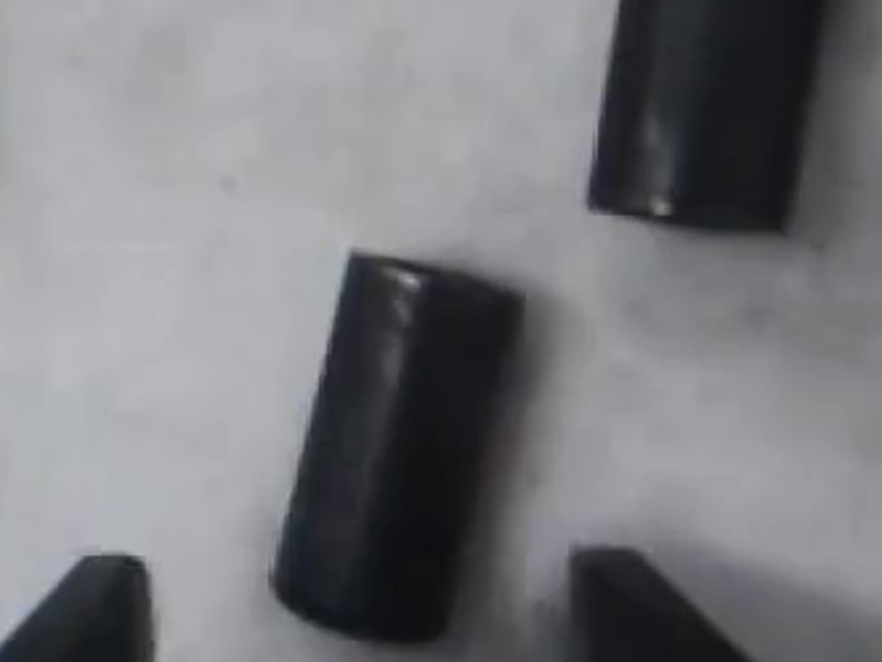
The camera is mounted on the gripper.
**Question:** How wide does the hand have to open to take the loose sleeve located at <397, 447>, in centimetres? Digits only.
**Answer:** 1.7

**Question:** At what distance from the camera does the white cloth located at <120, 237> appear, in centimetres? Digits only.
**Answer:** 14.3

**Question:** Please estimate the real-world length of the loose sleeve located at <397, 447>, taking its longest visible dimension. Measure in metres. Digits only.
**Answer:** 0.034

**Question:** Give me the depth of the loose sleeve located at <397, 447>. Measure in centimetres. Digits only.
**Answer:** 11.7

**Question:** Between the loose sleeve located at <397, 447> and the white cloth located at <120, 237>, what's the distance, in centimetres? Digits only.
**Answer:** 4.4

